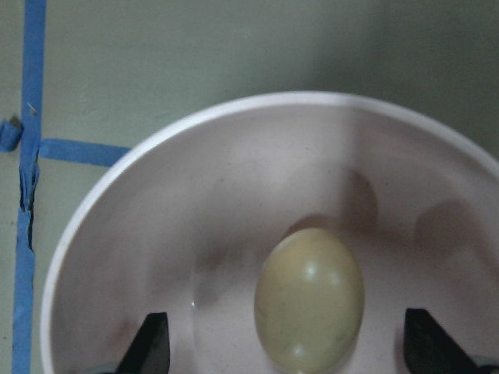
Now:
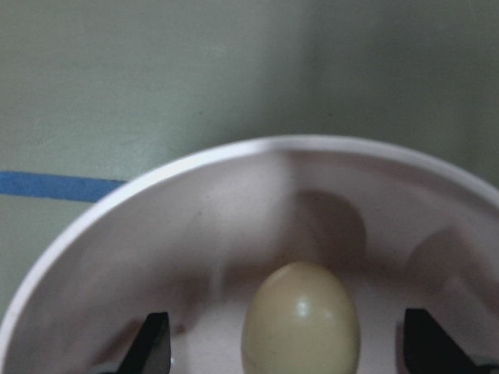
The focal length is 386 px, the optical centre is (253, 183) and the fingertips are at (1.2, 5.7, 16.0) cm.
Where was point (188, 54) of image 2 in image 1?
[217, 36]
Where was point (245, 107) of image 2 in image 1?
[267, 87]
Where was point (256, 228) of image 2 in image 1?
[274, 197]
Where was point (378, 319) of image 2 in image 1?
[383, 289]
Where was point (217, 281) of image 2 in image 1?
[236, 249]
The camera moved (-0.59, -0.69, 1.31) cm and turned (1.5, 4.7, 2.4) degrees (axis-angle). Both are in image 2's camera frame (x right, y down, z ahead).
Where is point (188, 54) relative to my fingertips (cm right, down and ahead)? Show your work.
Same point in image 1: (217, 36)
Lens distortion: small
Without the rotation = (217, 36) rotated by (-1.5, -4.7, -2.4) degrees = (179, 48)
Parallax in x = 179 - 188 = -9 px, too small to triangulate
Depth: about 15.2 cm
Right of the camera = (x - centre x) * depth / focal length = (188 - 253) * 15.2 / 386 = -2.6 cm
Down from the camera = (y - centre y) * depth / focal length = (54 - 183) * 15.2 / 386 = -5.1 cm
From the fingertips = (right, down, depth) - fingertips = (-2.6, -5.1, 15.2) - (1.2, 5.7, 16.0) = (-3.8, -10.8, -0.8) cm
Between the fingers? no
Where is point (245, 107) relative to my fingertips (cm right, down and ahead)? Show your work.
Same point in image 1: (267, 87)
Lens distortion: small
Without the rotation = (267, 87) rotated by (-1.5, -4.7, -2.4) degrees = (232, 98)
Parallax in x = 232 - 245 = -13 px
Pixels from centre = 232 - 253 = -21 px
Depth = (focal length * move right - pixels from centre * move ahead) / parallax = (386 * (-0.59) - (-21) * 1.31) / (-13) = (-227.74 - (-27.51)) / (-13) = -200.23 / (-13) = 15.4 cm
Right of the camera = (x - centre x) * depth / focal length = (245 - 253) * 15.4 / 386 = -0.3 cm
Down from the camera = (y - centre y) * depth / focal length = (107 - 183) * 15.4 / 386 = -3.0 cm
From the fingertips = (right, down, depth) - fingertips = (-0.3, -3.0, 15.4) - (1.2, 5.7, 16.0) = (-1.5, -8.7, -0.6) cm
Between the fingers? no
